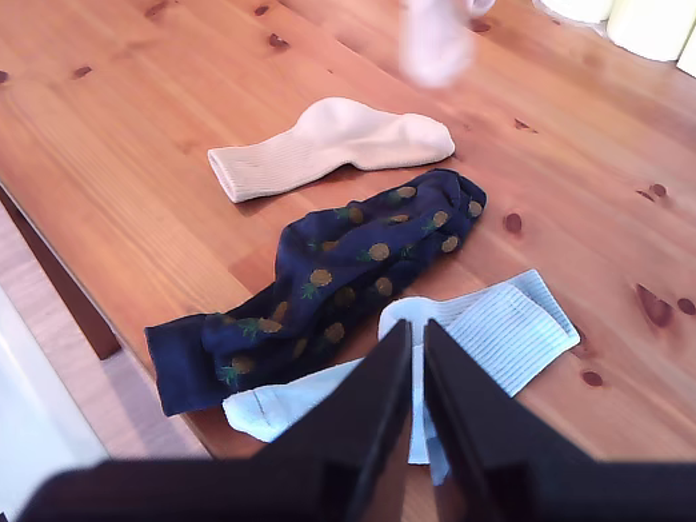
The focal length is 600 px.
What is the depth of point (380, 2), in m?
0.765
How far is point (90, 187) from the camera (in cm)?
52.3
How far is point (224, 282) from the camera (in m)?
0.465
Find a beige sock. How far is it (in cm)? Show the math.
Position in the image: (338, 131)
Endpoints: (211, 164), (430, 120)
Span in pixels = √((430 - 211)² + (164 - 120)²) = 223 px
Physical span ≈ 20.5 cm
Distance = focal length · physical span / span in pixels = 600 · 20.5 / 223 = 55.2 cm
